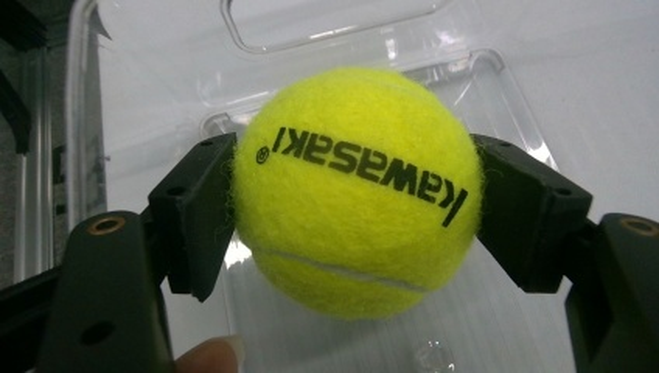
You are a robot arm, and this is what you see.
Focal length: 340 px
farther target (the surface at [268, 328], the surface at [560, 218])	The surface at [268, 328]
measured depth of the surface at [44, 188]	893 millimeters
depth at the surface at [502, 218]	90 millimeters
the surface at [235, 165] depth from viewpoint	93 millimeters
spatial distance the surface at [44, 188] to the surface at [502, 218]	1138 millimeters
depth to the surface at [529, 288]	83 millimeters
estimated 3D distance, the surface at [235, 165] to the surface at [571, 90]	152 millimeters
